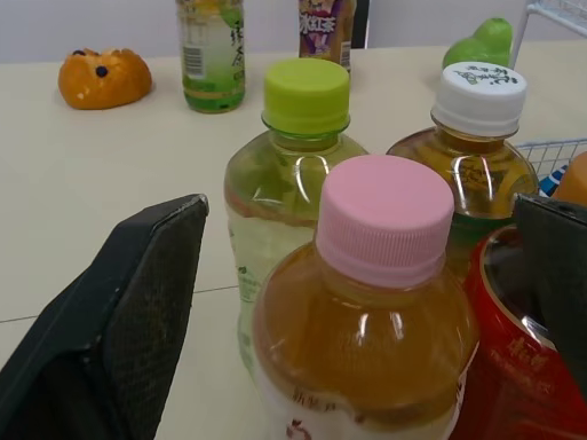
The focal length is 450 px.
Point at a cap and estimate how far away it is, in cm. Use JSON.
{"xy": [386, 207], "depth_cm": 9.3}
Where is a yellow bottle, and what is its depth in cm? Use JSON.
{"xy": [480, 99], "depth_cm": 14.7}
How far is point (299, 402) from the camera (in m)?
0.107
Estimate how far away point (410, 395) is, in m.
0.099
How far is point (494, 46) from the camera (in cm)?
48.3
